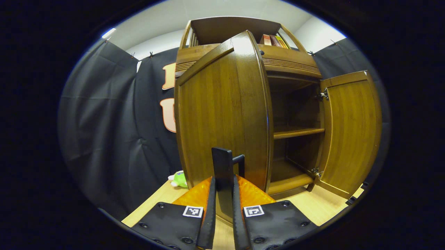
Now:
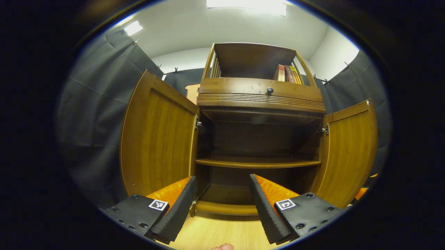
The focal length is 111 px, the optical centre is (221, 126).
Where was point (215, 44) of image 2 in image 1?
[192, 21]
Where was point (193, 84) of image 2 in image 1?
[171, 63]
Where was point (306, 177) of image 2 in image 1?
[309, 146]
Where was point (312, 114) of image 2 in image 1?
[308, 78]
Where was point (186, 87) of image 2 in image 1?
[164, 68]
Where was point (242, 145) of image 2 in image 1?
hidden
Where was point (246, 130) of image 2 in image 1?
hidden
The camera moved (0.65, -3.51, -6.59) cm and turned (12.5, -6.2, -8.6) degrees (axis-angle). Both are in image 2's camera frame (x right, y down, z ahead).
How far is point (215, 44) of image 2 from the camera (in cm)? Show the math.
Match in image 1: (192, 21)
Lens distortion: too large to triangulate
Depth by eye ≈ 60.1 cm
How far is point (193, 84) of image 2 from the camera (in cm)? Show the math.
Match in image 1: (171, 63)
Lens distortion: too large to triangulate
Depth by eye ≈ 110.8 cm
